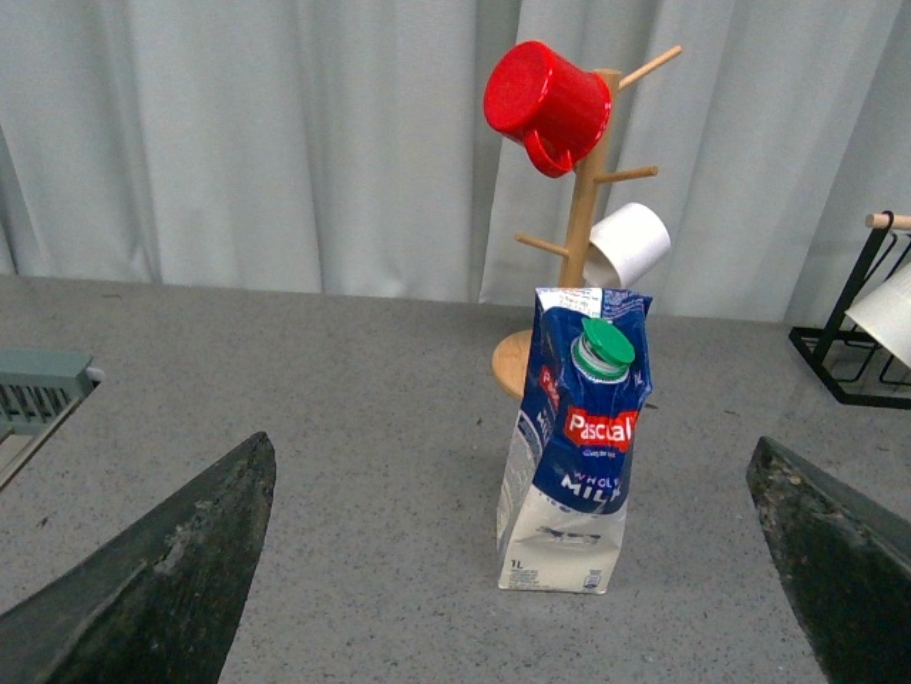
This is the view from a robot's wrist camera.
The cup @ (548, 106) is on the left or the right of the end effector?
Should be right.
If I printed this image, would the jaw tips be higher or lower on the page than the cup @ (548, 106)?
The jaw tips are lower in the image.
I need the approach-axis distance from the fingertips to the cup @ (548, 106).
Something like 344 mm.
